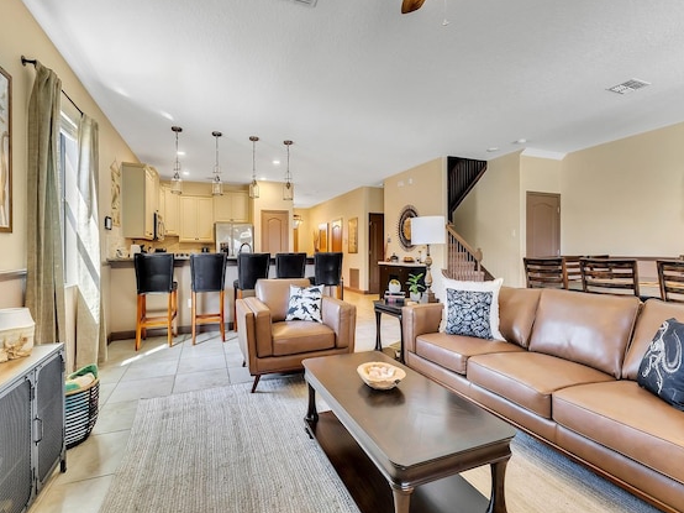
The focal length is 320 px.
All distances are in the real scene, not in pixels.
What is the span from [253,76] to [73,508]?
3306mm

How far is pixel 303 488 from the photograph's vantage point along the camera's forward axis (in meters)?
1.55

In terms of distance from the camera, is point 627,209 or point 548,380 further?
point 627,209

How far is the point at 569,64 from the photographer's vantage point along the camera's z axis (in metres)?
3.04

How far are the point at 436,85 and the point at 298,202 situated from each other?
7.90m

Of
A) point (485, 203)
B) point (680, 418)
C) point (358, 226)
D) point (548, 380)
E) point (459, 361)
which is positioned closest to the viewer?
point (680, 418)

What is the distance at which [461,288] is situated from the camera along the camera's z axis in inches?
108

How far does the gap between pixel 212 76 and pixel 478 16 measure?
229 centimetres

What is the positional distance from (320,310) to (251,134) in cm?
287

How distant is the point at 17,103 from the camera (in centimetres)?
199

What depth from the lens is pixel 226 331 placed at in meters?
4.49

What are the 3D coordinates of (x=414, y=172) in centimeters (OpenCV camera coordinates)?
(143, -168, 656)

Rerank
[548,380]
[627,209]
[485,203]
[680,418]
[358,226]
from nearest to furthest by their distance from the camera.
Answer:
[680,418]
[548,380]
[627,209]
[485,203]
[358,226]

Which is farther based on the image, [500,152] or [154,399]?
[500,152]

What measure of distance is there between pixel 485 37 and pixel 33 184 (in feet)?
11.3

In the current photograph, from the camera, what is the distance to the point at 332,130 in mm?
4474

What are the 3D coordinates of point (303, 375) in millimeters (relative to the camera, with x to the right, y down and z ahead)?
(-369, 1103, 2965)

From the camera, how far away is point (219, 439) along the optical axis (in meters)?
1.94

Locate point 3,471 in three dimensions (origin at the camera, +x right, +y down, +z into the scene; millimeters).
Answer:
(-1271, 805, 1142)

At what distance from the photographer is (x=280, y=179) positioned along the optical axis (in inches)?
290

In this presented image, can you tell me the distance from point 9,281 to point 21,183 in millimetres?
643

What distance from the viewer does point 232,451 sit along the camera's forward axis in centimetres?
182

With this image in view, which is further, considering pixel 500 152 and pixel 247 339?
pixel 500 152
